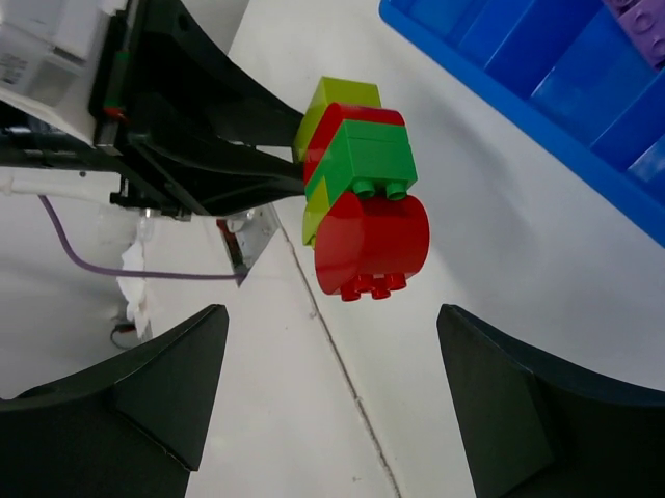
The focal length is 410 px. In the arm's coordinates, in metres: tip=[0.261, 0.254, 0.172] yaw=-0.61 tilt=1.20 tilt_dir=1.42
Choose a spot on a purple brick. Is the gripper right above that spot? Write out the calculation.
Purple brick: at (638, 21)
Going straight down, the gripper lands at: (544, 309)
Error right in the picture ≈ 0.075 m
Error up in the picture ≈ 0.143 m
Picture right, in the arm's axes = (cos(yaw), sin(yaw)) = (cos(-0.61), sin(-0.61)) = (0.820, -0.573)
Picture up, in the arm's axes = (-sin(yaw), cos(yaw)) = (0.573, 0.820)
Move = error right × picture right + error up × picture up = 0.075 × (0.820, -0.573) + 0.143 × (0.573, 0.820) = (0.143, 0.074) m
Goal = tip + move = (0.261, 0.254) + (0.143, 0.074) = (0.404, 0.328) m
Length of the move = √(0.143² + 0.074²) = 0.161 m
Lined up (within 0.02 m)? 0.161 ≥ 0.02, so no
